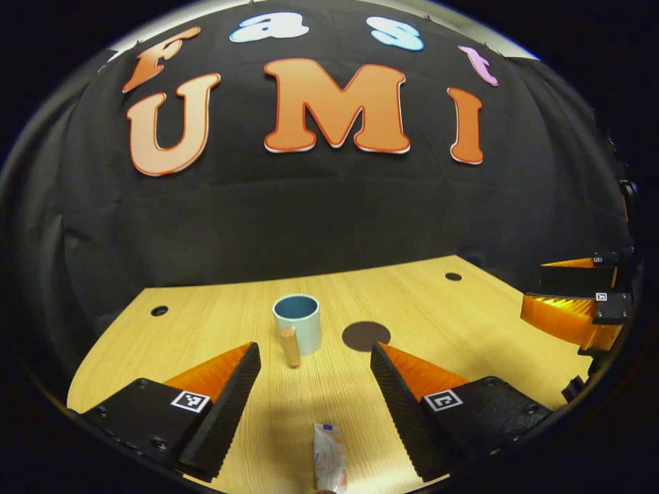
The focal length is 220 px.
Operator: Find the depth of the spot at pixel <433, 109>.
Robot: around 502 mm
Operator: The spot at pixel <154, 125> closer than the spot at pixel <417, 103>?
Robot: yes
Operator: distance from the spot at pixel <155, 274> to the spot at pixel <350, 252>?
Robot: around 656 mm
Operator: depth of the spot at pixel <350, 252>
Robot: around 657 mm
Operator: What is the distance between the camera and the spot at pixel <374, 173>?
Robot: around 578 mm
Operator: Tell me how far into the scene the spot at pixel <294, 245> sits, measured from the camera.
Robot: around 618 mm
